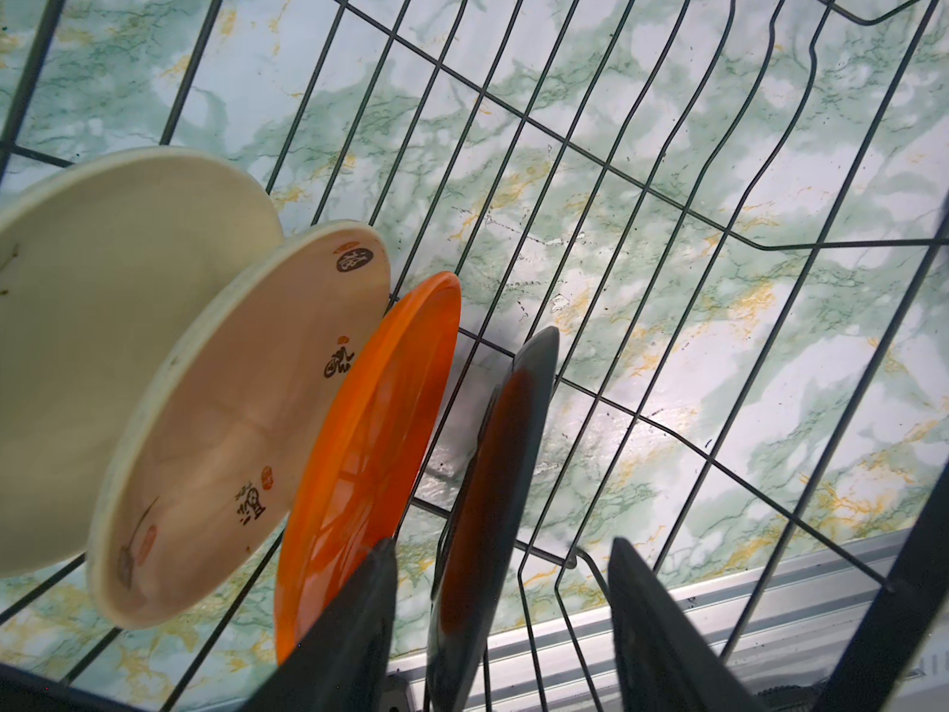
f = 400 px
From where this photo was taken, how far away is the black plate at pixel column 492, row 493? 11.7 centimetres
